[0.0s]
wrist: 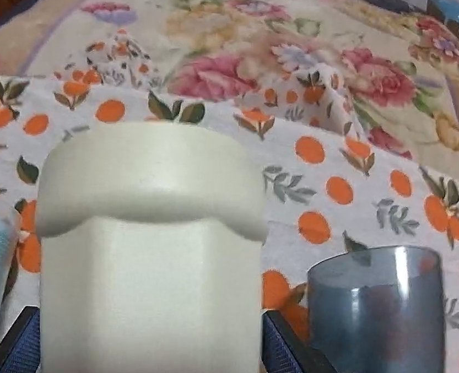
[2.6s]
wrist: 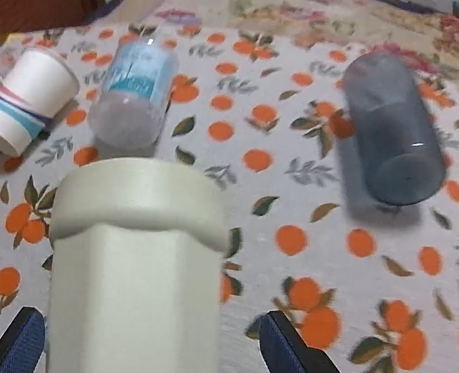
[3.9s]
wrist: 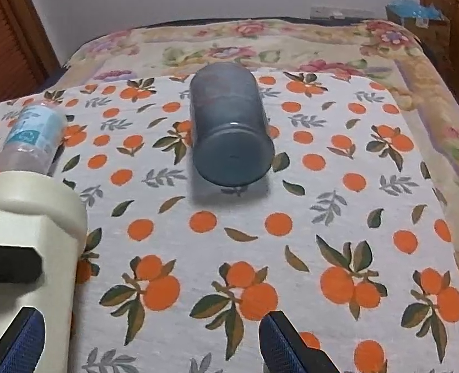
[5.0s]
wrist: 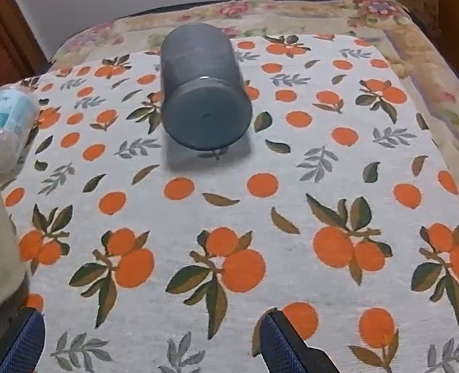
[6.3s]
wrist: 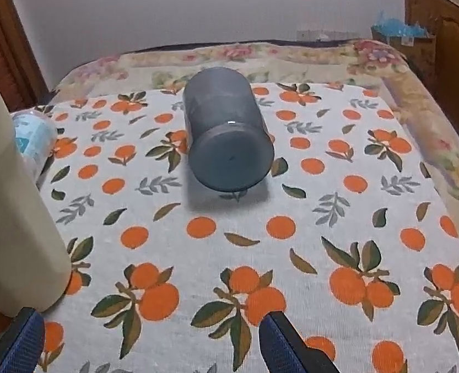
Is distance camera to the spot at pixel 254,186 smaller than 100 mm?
no
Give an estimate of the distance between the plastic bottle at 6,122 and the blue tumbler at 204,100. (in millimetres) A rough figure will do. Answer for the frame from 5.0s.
Around 186 mm.
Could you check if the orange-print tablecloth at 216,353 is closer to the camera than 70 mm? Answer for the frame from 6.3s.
no
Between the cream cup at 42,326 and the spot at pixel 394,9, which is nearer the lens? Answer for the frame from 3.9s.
Closer: the cream cup at 42,326
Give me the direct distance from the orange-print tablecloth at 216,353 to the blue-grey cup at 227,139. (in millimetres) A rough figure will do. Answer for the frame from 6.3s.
It comes to 138 mm.
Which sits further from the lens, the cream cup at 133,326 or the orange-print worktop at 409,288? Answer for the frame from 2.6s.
The orange-print worktop, by depth.
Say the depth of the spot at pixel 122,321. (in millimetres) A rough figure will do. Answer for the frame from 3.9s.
Approximately 199 mm.
